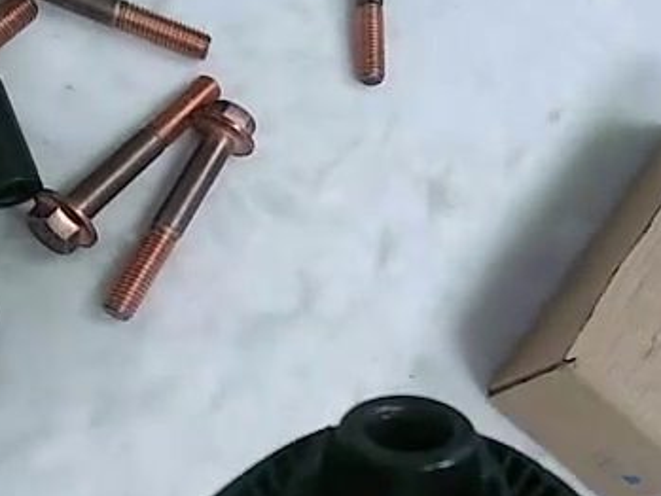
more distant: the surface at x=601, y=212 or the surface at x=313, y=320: surface at x=601, y=212
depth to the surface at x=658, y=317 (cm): 29.6
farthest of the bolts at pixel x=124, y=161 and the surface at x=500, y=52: surface at x=500, y=52
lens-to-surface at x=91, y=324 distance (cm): 25.1
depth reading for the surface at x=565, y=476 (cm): 26.9
